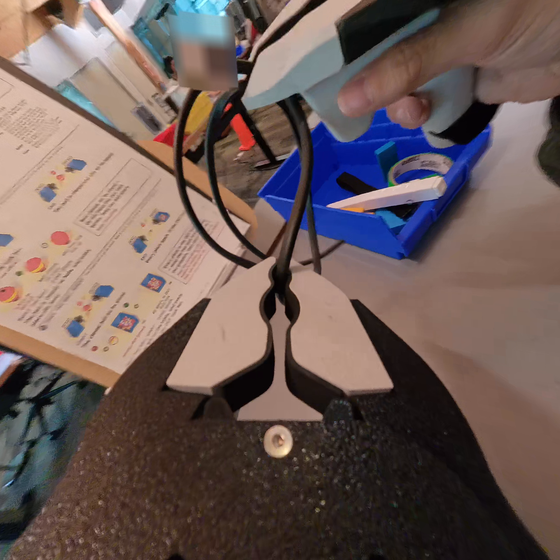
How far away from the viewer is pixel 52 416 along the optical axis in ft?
7.130

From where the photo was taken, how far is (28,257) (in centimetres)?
29.5

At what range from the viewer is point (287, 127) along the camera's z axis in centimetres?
290.7

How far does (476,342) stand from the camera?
0.240m

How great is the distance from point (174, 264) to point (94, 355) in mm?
155

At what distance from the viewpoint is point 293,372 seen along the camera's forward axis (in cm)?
7.1

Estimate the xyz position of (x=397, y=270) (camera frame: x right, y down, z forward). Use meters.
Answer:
(0.165, -0.013, 0.330)

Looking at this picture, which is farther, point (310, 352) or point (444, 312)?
point (444, 312)

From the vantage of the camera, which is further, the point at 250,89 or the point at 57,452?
the point at 57,452

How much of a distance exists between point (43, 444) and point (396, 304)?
3.060 m

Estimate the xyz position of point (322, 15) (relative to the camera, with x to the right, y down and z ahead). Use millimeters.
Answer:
(18, -110, 97)

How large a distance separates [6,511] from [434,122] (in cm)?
286.3

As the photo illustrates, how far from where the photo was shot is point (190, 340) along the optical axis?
0.250 feet

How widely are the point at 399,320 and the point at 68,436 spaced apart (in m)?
2.677

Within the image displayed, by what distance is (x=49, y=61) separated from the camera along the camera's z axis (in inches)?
191.22

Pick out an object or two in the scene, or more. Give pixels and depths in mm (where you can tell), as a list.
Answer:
- tape roll (419, 165): 386 mm
- coiled black cable (303, 188)
- instruction board (91, 227): 324 mm
- blue bin (363, 233): 325 mm
- bench (454, 303): 270 mm

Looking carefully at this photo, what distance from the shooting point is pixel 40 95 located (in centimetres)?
33.3

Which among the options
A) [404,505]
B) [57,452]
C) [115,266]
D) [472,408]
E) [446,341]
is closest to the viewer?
[404,505]
